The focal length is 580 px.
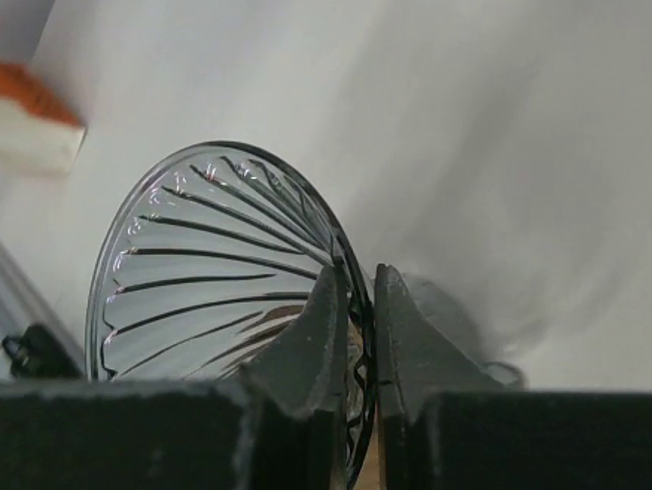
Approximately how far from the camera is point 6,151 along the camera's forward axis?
53.5cm

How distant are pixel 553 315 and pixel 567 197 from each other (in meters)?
0.07

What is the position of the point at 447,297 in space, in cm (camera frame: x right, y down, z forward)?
(7.5, 3.2, 35.7)

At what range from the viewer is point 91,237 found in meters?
0.55

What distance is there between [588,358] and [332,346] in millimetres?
266

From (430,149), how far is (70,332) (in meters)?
0.40

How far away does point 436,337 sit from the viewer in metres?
0.10

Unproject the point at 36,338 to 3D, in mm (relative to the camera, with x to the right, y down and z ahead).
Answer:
(-279, 90, 588)

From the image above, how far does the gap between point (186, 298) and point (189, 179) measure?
0.128 feet

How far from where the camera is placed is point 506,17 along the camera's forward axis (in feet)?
1.06

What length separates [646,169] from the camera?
0.29m

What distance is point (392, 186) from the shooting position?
37.4cm

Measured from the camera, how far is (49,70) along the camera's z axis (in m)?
0.57

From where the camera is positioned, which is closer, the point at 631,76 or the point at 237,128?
the point at 631,76

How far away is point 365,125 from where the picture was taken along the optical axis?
0.38 m

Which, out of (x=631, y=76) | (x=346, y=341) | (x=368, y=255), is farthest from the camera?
(x=368, y=255)

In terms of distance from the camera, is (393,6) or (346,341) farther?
(393,6)

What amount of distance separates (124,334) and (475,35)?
0.856 feet

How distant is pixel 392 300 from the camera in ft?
0.38

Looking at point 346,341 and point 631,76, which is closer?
point 346,341

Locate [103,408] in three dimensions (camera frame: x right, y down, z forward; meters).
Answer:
(-0.013, 0.010, 0.036)

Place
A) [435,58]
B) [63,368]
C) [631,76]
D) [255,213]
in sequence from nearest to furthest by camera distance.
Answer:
1. [255,213]
2. [631,76]
3. [435,58]
4. [63,368]

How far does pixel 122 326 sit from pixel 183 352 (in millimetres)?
20
